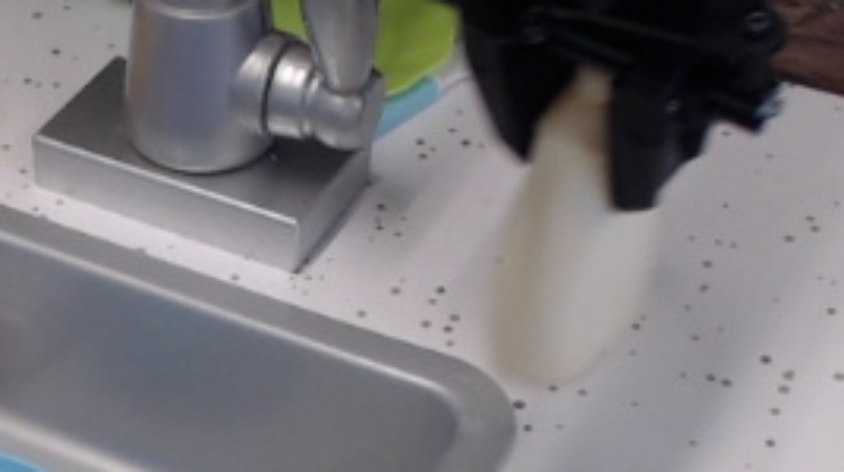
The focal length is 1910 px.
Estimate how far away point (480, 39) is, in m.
0.470
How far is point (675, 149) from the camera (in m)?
0.482
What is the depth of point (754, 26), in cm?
42.3
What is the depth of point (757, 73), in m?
0.430
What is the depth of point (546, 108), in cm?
50.4
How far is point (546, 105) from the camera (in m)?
0.503
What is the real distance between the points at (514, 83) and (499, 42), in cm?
1.9
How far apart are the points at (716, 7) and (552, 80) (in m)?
0.074
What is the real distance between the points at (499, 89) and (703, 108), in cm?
5.6
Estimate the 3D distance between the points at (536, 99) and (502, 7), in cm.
3.7
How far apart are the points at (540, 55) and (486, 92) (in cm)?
1.7
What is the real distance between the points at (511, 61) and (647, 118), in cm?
4.5
